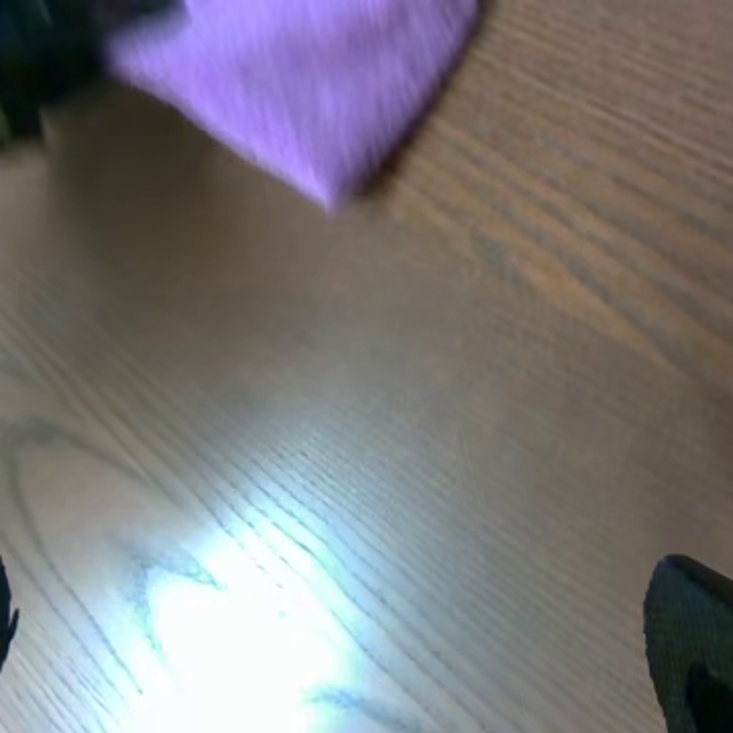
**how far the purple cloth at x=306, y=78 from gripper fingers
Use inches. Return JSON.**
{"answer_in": 11.1}

